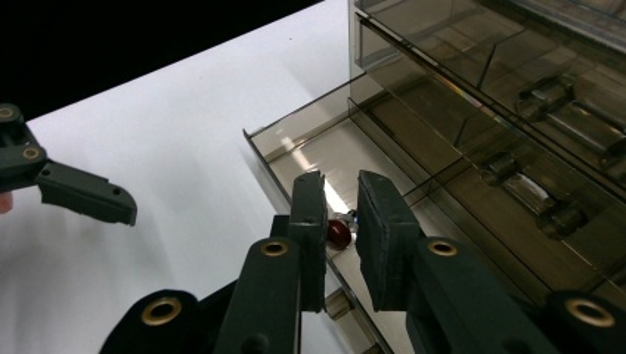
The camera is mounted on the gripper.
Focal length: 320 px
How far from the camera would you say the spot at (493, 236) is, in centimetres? Depth: 14.6 centimetres.
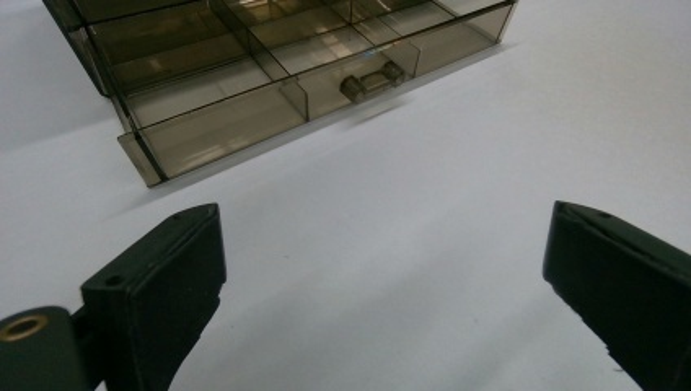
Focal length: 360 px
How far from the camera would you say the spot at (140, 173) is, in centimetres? Depth: 14.6 centimetres.
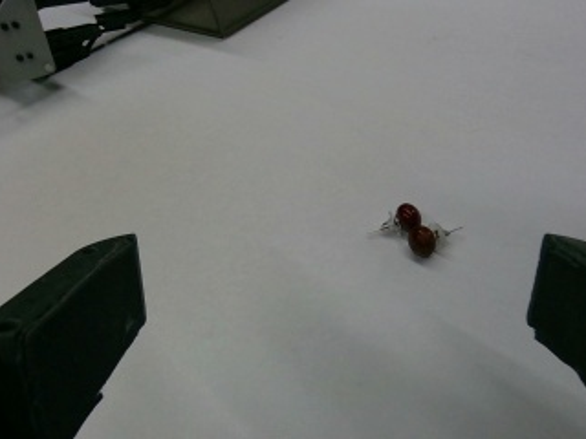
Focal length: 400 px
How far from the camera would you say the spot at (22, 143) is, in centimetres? Depth: 28.0 centimetres.
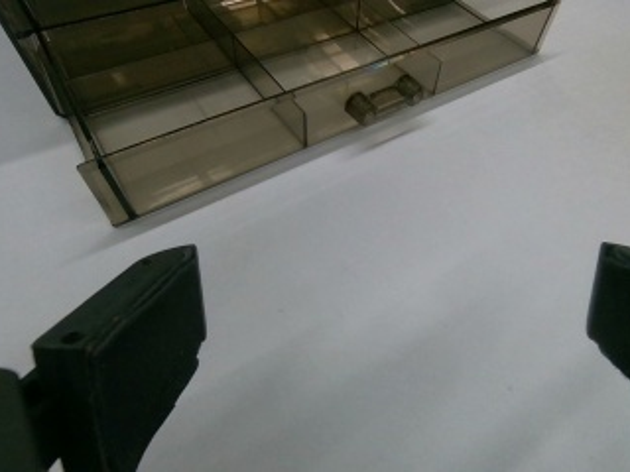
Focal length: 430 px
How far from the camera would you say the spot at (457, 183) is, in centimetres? Depth: 17.1 centimetres.
